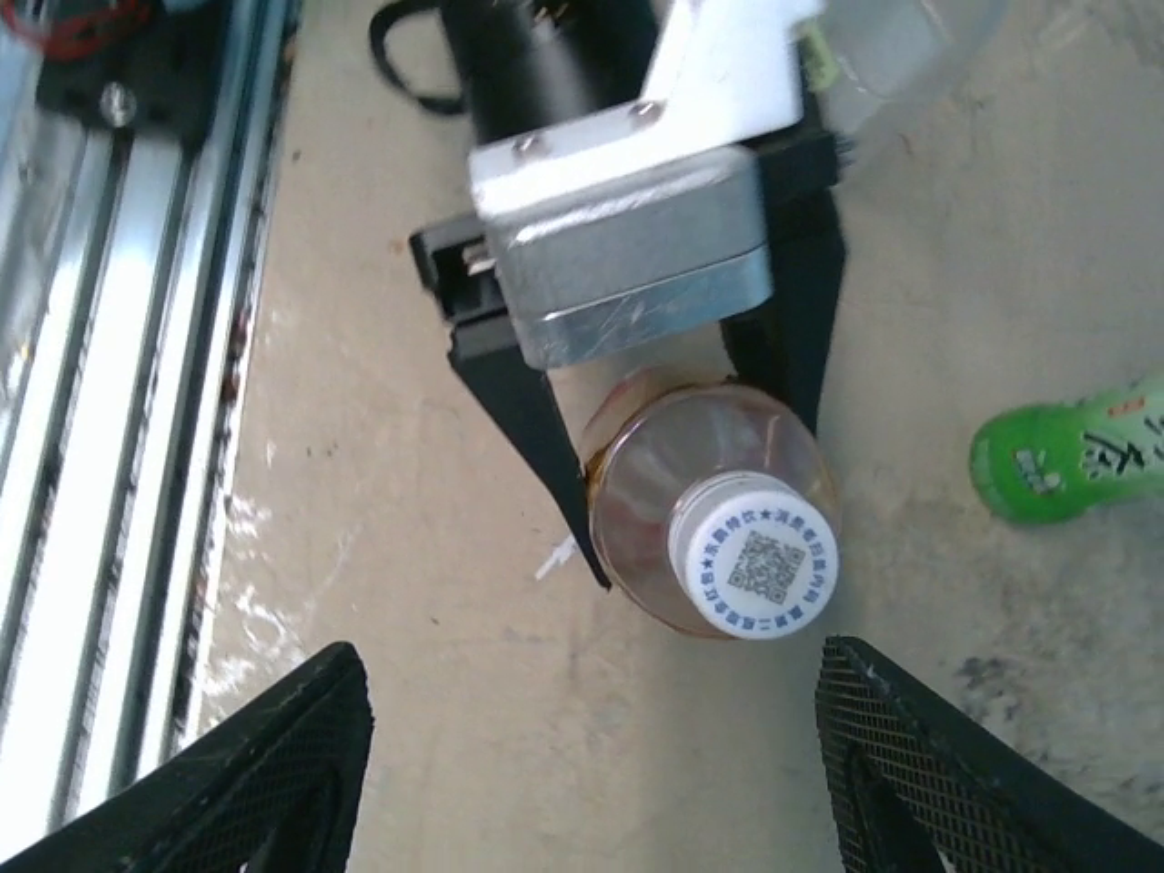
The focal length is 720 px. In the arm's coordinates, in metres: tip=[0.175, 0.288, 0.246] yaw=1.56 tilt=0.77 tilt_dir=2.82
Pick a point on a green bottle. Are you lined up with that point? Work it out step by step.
Green bottle: at (1044, 462)
Where the gripper would land if it went straight down: (444, 628)
Error right in the picture ≈ 0.297 m
Error up in the picture ≈ 0.079 m
Picture right, in the arm's axes = (cos(yaw), sin(yaw)) = (cos(1.56), sin(1.56)) = (0.011, 1.000)
Picture up, in the arm's axes = (-sin(yaw), cos(yaw)) = (-1.000, 0.011)
Move = error right × picture right + error up × picture up = 0.297 × (0.011, 1.000) + 0.079 × (-1.000, 0.011) = (-0.076, 0.298) m
New position = tip + move = (0.175, 0.288) + (-0.076, 0.298) = (0.099, 0.586) m
Distance to move = √((-0.076)² + 0.298²) = 0.308 m
Lined up (within 0.02 m)? 0.308 ≥ 0.02, so no
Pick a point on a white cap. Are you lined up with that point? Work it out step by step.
White cap: at (753, 553)
Where the gripper would land if it went straight down: (444, 628)
Error right in the picture ≈ 0.039 m
Error up in the picture ≈ 0.018 m
Picture right, in the arm's axes = (cos(yaw), sin(yaw)) = (cos(1.56), sin(1.56)) = (0.011, 1.000)
Picture up, in the arm's axes = (-sin(yaw), cos(yaw)) = (-1.000, 0.011)
Move = error right × picture right + error up × picture up = 0.039 × (0.011, 1.000) + 0.018 × (-1.000, 0.011) = (-0.018, 0.039) m
New position = tip + move = (0.175, 0.288) + (-0.018, 0.039) = (0.157, 0.327) m
Distance to move = √((-0.018)² + 0.039²) = 0.043 m
Lined up (within 0.02 m)? 0.043 ≥ 0.02, so no
